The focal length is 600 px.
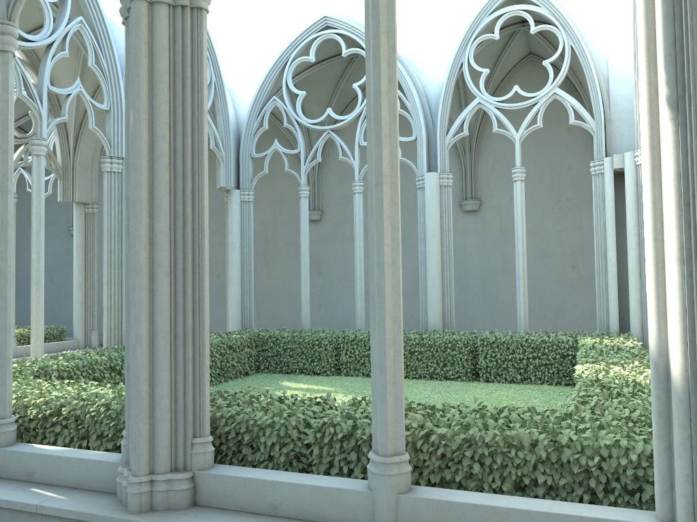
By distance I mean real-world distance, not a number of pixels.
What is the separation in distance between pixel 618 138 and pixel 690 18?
8931mm

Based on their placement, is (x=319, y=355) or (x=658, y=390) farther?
(x=319, y=355)

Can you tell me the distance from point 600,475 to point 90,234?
14.5m

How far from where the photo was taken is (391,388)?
12.0ft

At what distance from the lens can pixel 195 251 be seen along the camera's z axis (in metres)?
4.21

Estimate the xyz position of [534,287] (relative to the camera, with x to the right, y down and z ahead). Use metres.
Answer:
(4.78, 0.67, 15.50)

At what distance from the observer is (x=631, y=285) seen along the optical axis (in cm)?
1036

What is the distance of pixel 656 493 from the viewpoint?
10.3 ft

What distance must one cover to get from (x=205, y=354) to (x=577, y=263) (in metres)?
12.9

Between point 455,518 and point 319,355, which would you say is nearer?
point 455,518

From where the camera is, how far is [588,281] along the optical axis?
1502 centimetres

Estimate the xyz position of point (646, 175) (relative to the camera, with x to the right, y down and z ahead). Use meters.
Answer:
(1.58, -0.45, 3.19)

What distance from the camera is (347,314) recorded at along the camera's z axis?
17.4 m

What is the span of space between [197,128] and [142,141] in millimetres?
388

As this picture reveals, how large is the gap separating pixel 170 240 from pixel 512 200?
509 inches

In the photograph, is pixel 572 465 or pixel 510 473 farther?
pixel 510 473

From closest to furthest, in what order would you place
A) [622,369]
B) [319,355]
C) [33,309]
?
[622,369] < [33,309] < [319,355]

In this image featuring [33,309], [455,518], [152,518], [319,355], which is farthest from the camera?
[319,355]

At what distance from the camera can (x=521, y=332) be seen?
11.0 metres

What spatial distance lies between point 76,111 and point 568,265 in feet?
41.9

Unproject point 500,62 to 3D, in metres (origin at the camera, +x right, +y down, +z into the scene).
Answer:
(3.71, -4.85, 14.71)

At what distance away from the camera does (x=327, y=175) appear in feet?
58.2

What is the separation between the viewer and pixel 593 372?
20.4 feet
